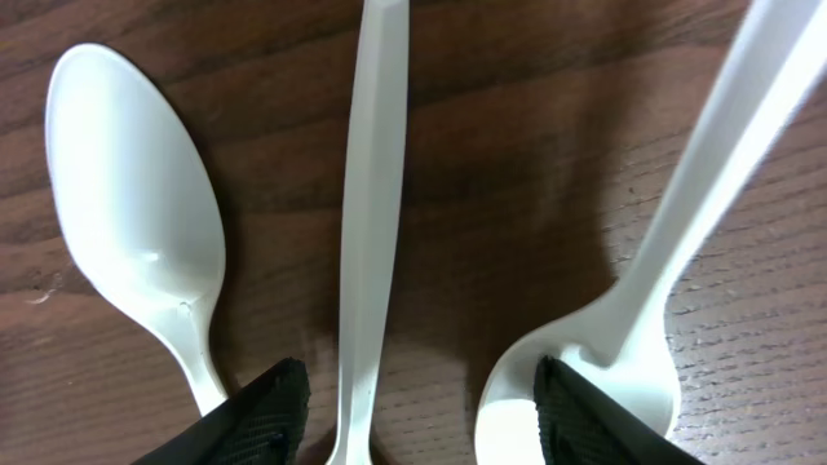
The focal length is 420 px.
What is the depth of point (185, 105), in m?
0.086
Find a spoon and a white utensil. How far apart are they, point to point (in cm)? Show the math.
Spoon: at (138, 218), depth ≈ 9.0 cm
White utensil: at (380, 83), depth ≈ 8.0 cm
Difference across the image ≈ 5.9 cm
Depth difference = 9.0 - 8.0 = 1.0 cm
Total distance = sqrt(difference across the image^2 + depth difference^2) = sqrt(5.9^2 + 1.0^2) = 6.0 cm
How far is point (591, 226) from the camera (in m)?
0.086
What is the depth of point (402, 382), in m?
0.102
